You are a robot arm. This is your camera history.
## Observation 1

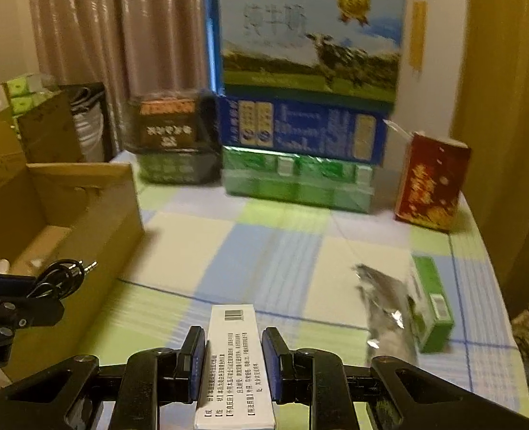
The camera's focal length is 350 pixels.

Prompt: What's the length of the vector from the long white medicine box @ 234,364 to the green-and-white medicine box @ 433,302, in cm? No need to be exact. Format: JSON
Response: {"value_cm": 34}

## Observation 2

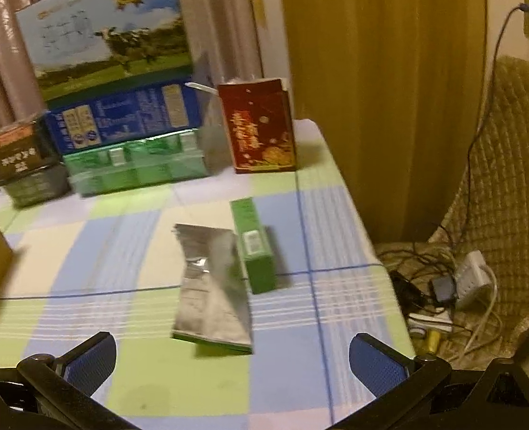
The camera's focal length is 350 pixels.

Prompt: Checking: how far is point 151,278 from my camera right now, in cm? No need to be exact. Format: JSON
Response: {"value_cm": 45}

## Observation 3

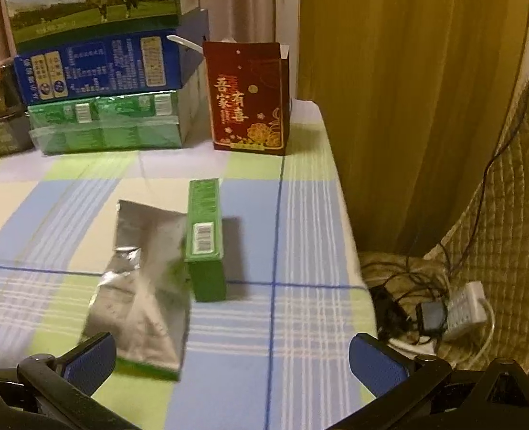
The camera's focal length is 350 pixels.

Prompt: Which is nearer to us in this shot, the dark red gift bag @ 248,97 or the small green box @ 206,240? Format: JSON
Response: {"value": "small green box"}

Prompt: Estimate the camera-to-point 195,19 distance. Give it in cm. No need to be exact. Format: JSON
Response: {"value_cm": 48}

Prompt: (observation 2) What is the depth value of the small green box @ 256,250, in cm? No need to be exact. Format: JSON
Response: {"value_cm": 38}

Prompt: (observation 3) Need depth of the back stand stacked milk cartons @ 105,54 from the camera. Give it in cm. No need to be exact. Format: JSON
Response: {"value_cm": 43}

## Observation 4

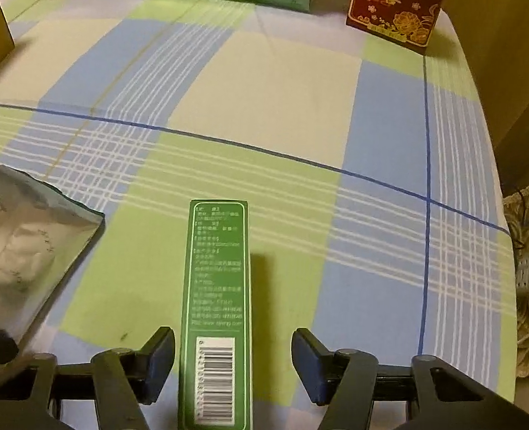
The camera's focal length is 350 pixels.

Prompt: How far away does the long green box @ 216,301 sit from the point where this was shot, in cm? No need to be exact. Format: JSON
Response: {"value_cm": 14}

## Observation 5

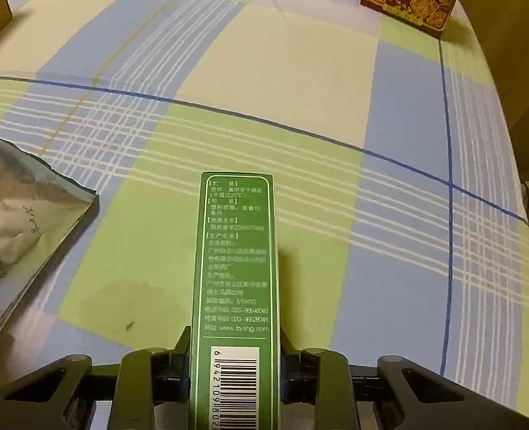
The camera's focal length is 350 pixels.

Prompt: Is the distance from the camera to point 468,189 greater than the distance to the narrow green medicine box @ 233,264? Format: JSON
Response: {"value": true}

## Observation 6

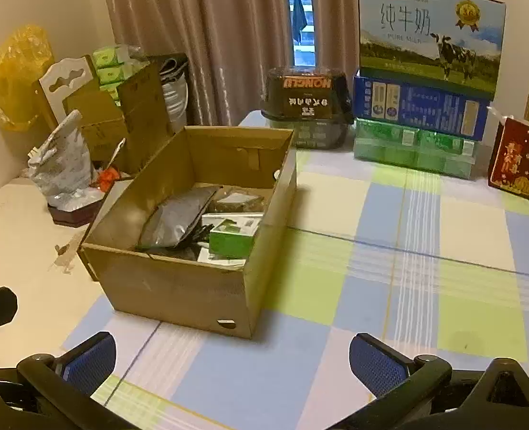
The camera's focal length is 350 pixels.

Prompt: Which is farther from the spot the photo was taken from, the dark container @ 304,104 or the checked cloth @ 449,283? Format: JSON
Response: {"value": "dark container"}

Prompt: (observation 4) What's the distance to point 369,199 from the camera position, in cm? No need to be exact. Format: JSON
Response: {"value_cm": 26}

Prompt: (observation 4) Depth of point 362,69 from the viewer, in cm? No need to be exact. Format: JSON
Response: {"value_cm": 35}

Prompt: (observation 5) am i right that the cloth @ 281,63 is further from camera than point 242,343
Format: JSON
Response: {"value": true}

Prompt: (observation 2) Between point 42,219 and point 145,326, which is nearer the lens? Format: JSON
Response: {"value": "point 145,326"}

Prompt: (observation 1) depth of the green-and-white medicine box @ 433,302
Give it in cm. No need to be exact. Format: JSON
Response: {"value_cm": 37}

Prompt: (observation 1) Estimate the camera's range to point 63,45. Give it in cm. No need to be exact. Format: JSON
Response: {"value_cm": 158}

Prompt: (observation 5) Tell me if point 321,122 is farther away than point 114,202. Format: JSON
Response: {"value": true}

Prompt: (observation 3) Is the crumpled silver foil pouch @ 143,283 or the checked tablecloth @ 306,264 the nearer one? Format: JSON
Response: {"value": "crumpled silver foil pouch"}

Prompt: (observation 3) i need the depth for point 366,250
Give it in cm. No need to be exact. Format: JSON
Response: {"value_cm": 93}

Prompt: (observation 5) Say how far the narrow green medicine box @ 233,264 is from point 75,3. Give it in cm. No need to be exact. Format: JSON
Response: {"value_cm": 41}

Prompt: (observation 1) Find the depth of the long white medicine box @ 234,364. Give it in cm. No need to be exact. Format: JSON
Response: {"value_cm": 11}

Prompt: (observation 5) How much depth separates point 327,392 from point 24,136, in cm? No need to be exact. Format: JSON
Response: {"value_cm": 16}

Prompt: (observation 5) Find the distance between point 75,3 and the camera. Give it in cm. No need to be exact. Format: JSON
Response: {"value_cm": 33}

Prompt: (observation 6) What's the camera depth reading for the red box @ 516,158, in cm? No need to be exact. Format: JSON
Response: {"value_cm": 59}

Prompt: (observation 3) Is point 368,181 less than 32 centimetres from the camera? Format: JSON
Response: {"value": false}

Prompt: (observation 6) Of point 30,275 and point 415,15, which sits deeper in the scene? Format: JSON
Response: {"value": "point 30,275"}

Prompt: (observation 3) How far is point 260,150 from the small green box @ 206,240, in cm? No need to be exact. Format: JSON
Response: {"value_cm": 24}

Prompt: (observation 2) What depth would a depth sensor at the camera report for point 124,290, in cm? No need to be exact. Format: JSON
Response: {"value_cm": 43}

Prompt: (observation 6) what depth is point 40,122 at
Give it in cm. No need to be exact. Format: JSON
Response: {"value_cm": 140}

